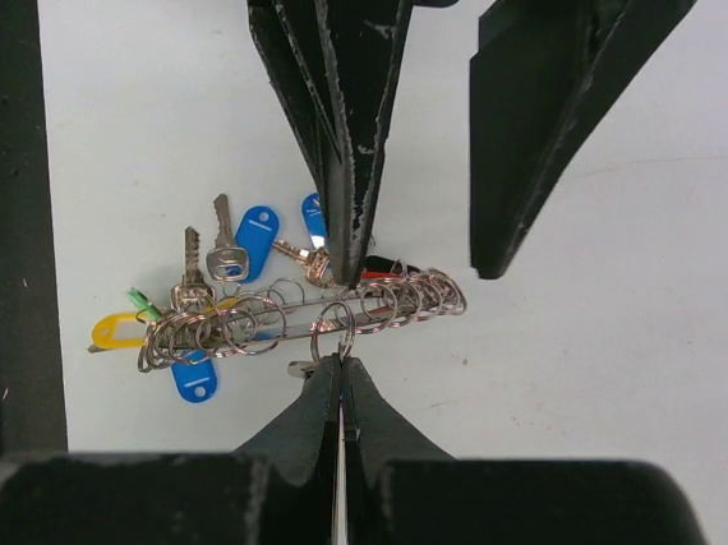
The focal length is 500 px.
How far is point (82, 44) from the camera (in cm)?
28.0
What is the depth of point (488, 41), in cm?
12.6
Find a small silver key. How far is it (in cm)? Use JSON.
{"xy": [227, 261], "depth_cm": 29.5}
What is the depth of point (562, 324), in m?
0.381
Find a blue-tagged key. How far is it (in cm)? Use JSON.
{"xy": [196, 379], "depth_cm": 28.9}
